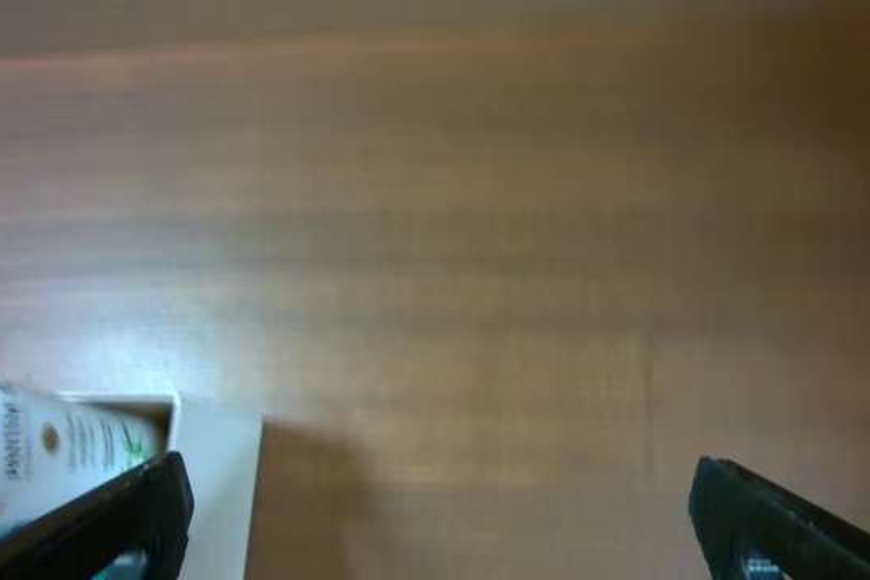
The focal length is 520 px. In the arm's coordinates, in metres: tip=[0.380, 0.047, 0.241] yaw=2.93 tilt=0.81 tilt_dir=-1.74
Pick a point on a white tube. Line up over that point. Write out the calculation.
White tube: at (24, 451)
Spot straight below the gripper: (474, 492)
Offset right in the picture ≈ -0.186 m
Offset up in the picture ≈ 0.013 m
Picture right, in the arm's axes = (cos(yaw), sin(yaw)) = (cos(2.93), sin(2.93)) = (-0.978, 0.210)
Picture up, in the arm's axes = (-sin(yaw), cos(yaw)) = (-0.210, -0.978)
Move = offset right · picture right + offset up · picture up = -0.186 · (-0.978, 0.210) + 0.013 · (-0.210, -0.978) = (0.179, -0.052) m
Goal = tip + move = (0.380, 0.047) + (0.179, -0.052) = (0.559, -0.005) m
Length of the move = √(0.179² + (-0.052)²) = 0.186 m
Lined up to begin with (within 0.02 m)? 0.186 ≥ 0.02, so no
